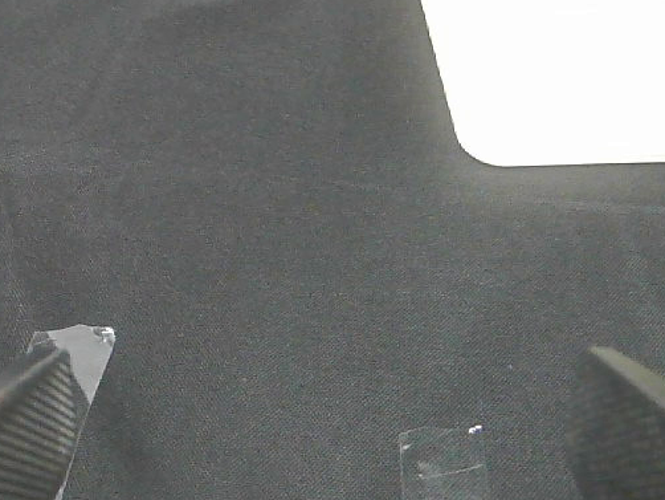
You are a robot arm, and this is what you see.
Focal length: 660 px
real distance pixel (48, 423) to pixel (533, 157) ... 42.9 cm.
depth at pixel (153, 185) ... 44.3 cm.
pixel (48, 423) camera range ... 10.8 cm.
